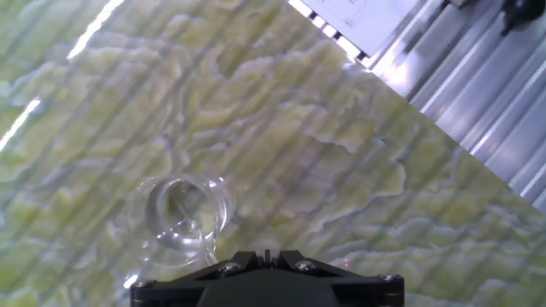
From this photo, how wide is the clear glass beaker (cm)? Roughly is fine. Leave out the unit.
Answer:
14
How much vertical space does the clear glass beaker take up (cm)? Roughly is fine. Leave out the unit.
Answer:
4
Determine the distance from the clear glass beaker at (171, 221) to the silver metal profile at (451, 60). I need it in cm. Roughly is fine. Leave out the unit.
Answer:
41
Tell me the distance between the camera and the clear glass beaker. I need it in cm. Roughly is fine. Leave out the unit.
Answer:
50
